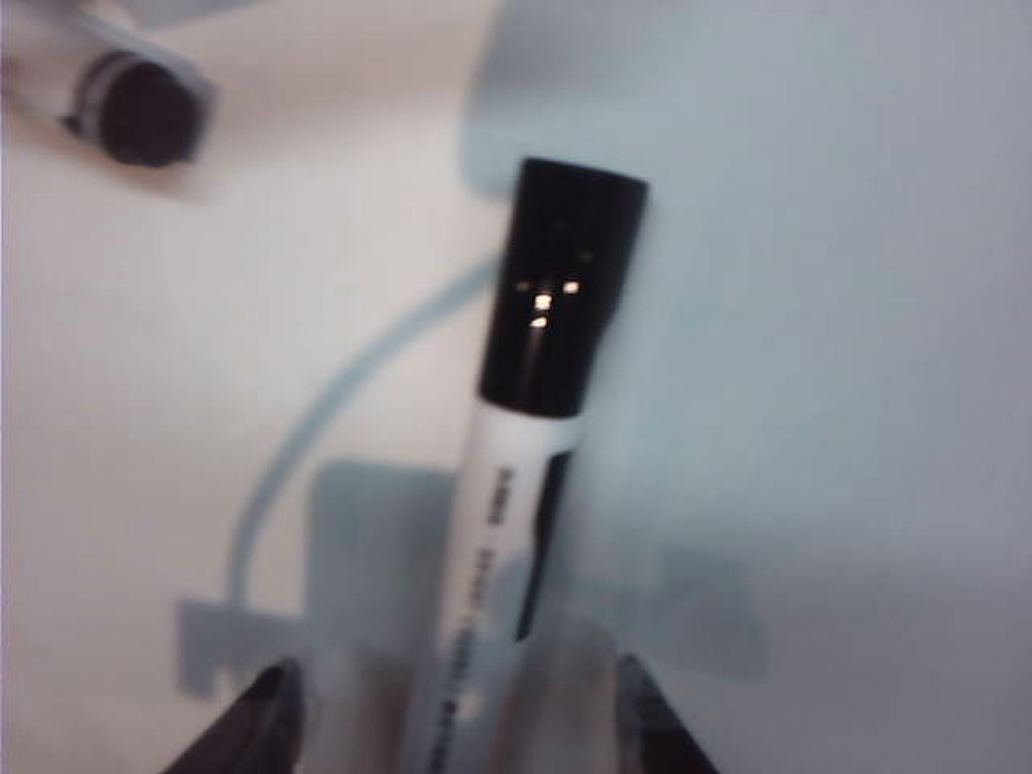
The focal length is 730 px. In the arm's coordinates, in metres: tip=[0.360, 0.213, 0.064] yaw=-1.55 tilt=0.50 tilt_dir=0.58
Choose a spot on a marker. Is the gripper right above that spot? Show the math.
Marker: pixel (578, 213)
Where the gripper would land: (478, 641)
Error right in the picture ≈ 0.013 m
Error up in the picture ≈ 0.059 m
Picture right, in the arm's axes = (cos(yaw), sin(yaw)) = (cos(-1.55), sin(-1.55)) = (0.021, -1.000)
Picture up, in the arm's axes = (-sin(yaw), cos(yaw)) = (1.000, 0.021)
Move = error right × picture right + error up × picture up = 0.013 × (0.021, -1.000) + 0.059 × (1.000, 0.021) = (0.059, -0.012) m
Target = tip + move = (0.360, 0.213) + (0.059, -0.012) = (0.419, 0.201) m
Length of the move = √(0.059² + (-0.012)²) = 0.060 m
Lined up (within 0.02 m)? 0.060 ≥ 0.02, so no
